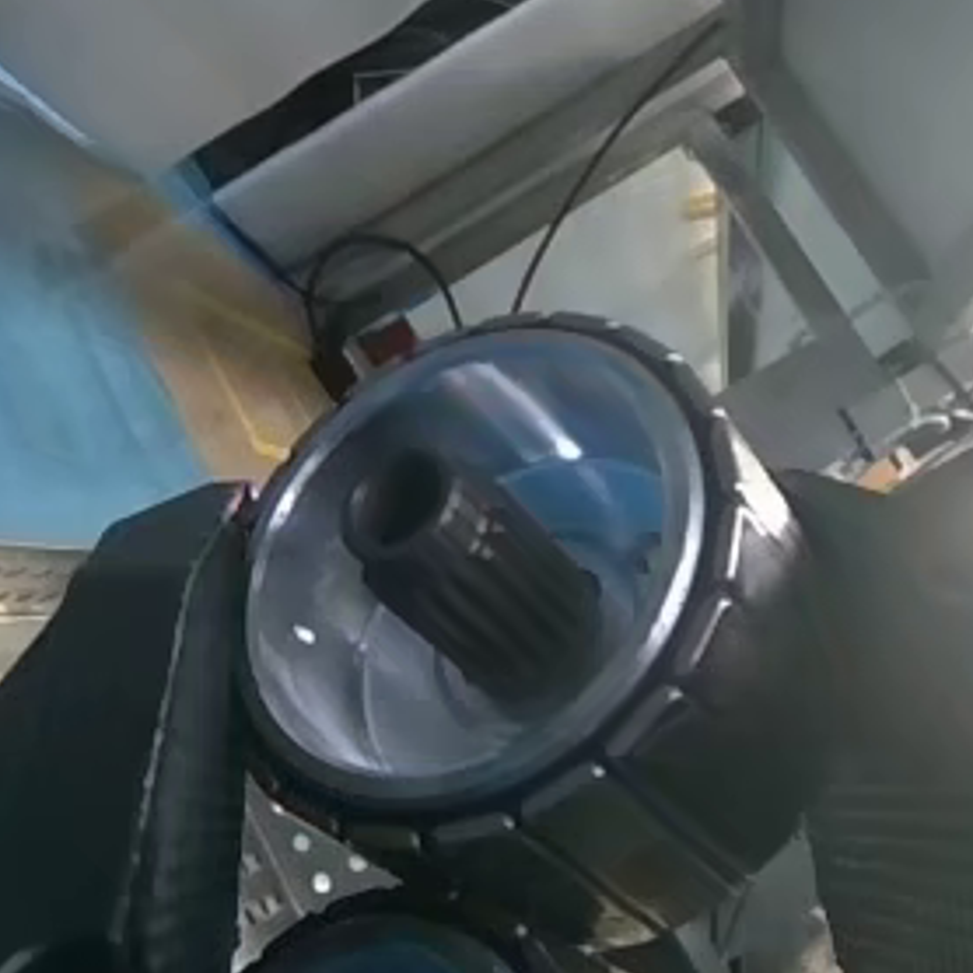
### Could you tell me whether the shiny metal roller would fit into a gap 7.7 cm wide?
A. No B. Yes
B

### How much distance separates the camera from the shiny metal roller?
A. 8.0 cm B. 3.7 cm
A

